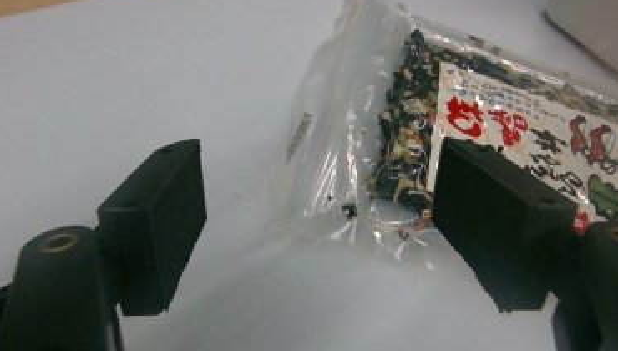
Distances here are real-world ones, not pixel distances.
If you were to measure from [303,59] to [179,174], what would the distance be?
0.160m

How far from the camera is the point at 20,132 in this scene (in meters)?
0.165

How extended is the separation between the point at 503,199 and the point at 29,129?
0.197 m

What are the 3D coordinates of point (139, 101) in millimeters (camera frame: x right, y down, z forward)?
(-89, -39, 187)

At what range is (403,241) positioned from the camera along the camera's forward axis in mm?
169

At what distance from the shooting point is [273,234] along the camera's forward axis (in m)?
0.165

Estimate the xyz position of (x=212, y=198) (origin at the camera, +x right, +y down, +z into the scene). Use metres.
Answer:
(-0.045, 0.011, 0.168)

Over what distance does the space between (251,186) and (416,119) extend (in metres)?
0.097

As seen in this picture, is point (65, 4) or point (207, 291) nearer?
point (207, 291)

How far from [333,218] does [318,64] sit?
0.106 metres

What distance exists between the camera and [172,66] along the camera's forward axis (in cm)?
20.3

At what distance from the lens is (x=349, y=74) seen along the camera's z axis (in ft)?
0.699

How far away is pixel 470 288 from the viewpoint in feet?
0.562

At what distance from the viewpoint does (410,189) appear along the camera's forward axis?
176 millimetres

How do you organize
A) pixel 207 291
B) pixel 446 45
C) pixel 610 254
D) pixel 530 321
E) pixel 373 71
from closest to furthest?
1. pixel 610 254
2. pixel 207 291
3. pixel 530 321
4. pixel 373 71
5. pixel 446 45

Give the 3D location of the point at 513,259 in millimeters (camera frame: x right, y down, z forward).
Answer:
(45, 18, 80)

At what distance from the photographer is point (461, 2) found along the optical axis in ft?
0.978

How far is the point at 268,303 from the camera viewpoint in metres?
0.149

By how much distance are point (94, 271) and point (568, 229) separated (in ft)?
0.300

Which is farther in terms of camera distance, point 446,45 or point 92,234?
point 446,45

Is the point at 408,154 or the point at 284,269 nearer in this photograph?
the point at 284,269

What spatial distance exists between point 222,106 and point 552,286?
16.6 centimetres

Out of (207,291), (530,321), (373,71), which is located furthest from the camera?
(373,71)
